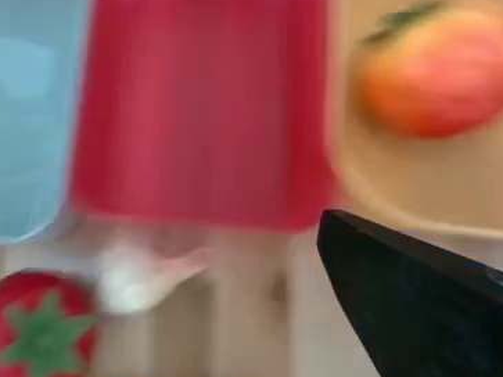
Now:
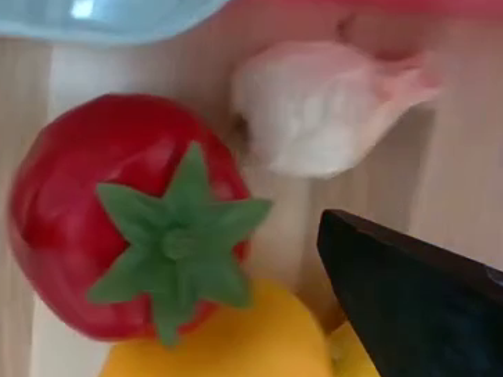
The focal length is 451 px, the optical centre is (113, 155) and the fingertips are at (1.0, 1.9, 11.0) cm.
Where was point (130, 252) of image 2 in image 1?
[17, 341]
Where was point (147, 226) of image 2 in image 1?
[25, 328]
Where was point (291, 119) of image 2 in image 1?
[111, 282]
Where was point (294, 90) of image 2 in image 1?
[110, 266]
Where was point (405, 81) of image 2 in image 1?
[179, 262]
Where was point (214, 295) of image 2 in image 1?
[61, 366]
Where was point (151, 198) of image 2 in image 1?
[27, 314]
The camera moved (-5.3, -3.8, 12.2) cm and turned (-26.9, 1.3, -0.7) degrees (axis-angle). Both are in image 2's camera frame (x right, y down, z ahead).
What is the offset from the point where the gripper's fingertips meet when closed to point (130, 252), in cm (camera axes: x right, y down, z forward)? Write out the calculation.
Same point in image 1: (17, 341)
Lens distortion: small
Without the rotation = (17, 341) rotated by (26.9, -1.3, 0.7) degrees = (13, 119)
Shift in y = 119 - 252 = -133 px
Pixels from centre = 119 - 155 = -36 px
Depth = (focal length · move down - pixels from centre · move ahead) / shift = (451 · (-3.8) - (-36) · 12.2) / (-133) = (-1713.8 - (-439.2)) / (-133) = -1274.6 / (-133) = 9.6 cm
Right of the camera = (x - centre x) · depth / focal length = (130 - 113) · 9.6 / 451 = 0.4 cm
Down from the camera = (y - centre y) · depth / focal length = (252 - 155) · 9.6 / 451 = 2.1 cm
Offset = (right, down, depth) - fingertips = (0.4, 2.1, 9.6) - (1.0, 1.9, 11.0) = (-0.6, 0.2, -1.4) cm
Is that point where the fingertips would close? yes
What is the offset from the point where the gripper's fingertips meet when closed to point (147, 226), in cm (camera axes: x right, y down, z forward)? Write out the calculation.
Same point in image 1: (25, 328)
Lens distortion: small
Without the rotation = (25, 328) rotated by (26.9, -1.3, 0.7) degrees = (19, 107)
Shift in x = 19 - 147 = -128 px
Pixels from centre = 19 - 113 = -94 px
Depth = (focal length · move right - pixels from centre · move ahead) / shift = (451 · (-5.3) - (-94) · 12.2) / (-128) = (-2390.3 - (-1146.8)) / (-128) = -1243.5 / (-128) = 9.7 cm
Right of the camera = (x - centre x) · depth / focal length = (147 - 113) · 9.7 / 451 = 0.7 cm
Down from the camera = (y - centre y) · depth / focal length = (226 - 155) · 9.7 / 451 = 1.5 cm
Offset = (right, down, depth) - fingertips = (0.7, 1.5, 9.7) - (1.0, 1.9, 11.0) = (-0.3, -0.4, -1.3) cm
Is that point where the fingertips would close? yes
